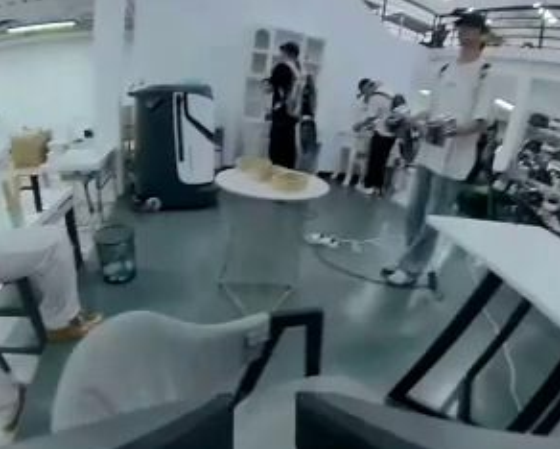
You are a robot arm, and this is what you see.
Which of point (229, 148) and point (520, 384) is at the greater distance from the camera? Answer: point (229, 148)
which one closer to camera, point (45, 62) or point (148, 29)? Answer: point (148, 29)
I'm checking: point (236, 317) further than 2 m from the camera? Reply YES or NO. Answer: NO
